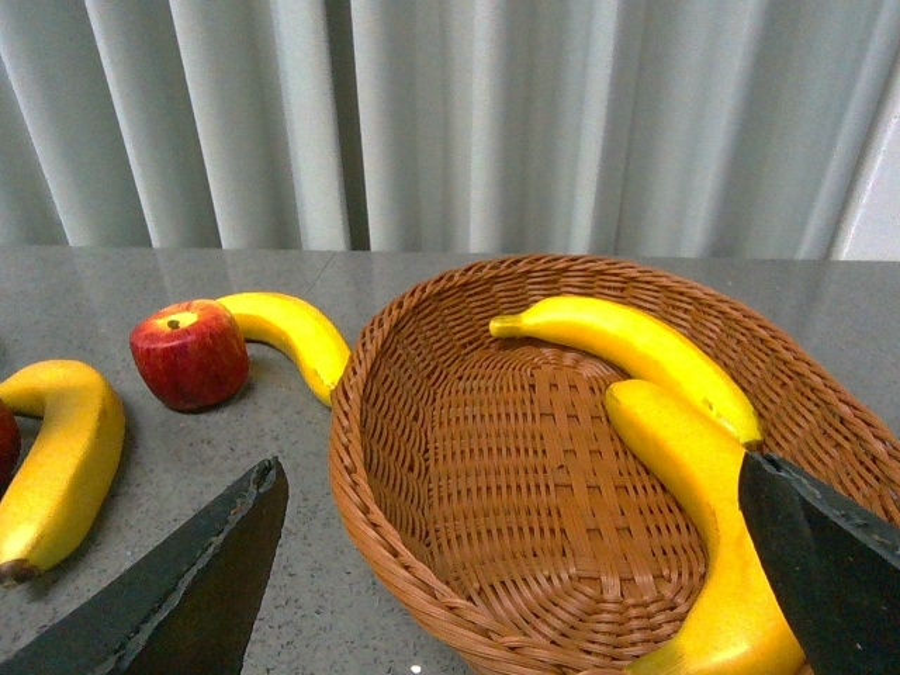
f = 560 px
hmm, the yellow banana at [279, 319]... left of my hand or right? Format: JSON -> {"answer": "left"}
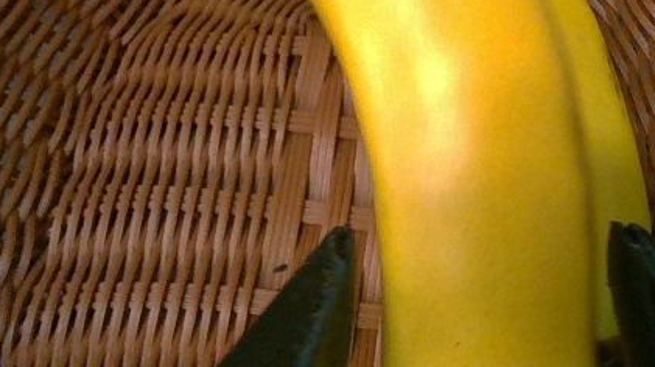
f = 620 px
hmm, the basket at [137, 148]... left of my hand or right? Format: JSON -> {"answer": "left"}
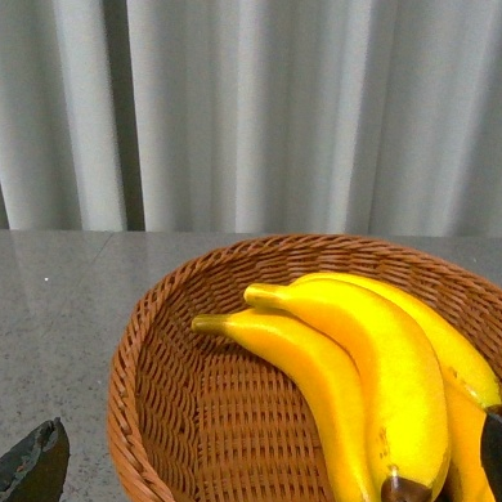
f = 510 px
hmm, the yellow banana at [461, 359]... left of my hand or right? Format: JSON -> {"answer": "right"}
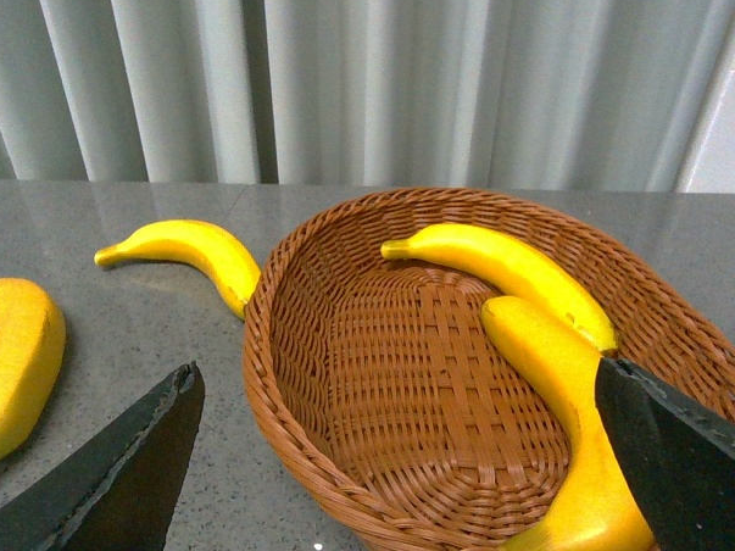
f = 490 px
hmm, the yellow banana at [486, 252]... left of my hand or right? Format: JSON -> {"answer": "right"}
